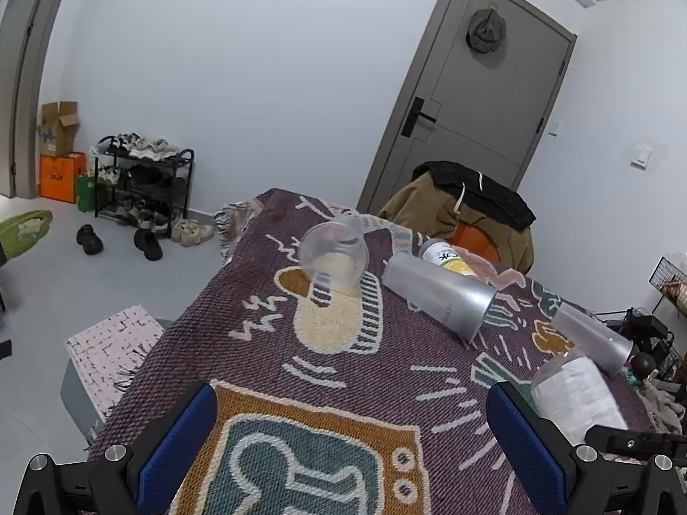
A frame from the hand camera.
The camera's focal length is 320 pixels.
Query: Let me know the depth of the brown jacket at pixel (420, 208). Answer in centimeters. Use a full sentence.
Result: The distance from the camera to the brown jacket at pixel (420, 208) is 111.2 centimeters.
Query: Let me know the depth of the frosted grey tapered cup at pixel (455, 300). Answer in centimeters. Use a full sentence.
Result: The distance from the camera to the frosted grey tapered cup at pixel (455, 300) is 38.9 centimeters.
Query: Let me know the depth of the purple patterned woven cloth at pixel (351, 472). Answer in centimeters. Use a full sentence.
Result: The distance from the camera to the purple patterned woven cloth at pixel (351, 472) is 21.5 centimeters.
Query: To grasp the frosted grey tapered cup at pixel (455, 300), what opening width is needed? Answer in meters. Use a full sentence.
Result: To fit around the frosted grey tapered cup at pixel (455, 300), the fingers should spread 0.064 meters.
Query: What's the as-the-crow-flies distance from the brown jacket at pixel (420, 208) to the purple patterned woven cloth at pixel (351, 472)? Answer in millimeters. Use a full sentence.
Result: Measured point to point, the brown jacket at pixel (420, 208) and the purple patterned woven cloth at pixel (351, 472) are 1026 millimeters apart.
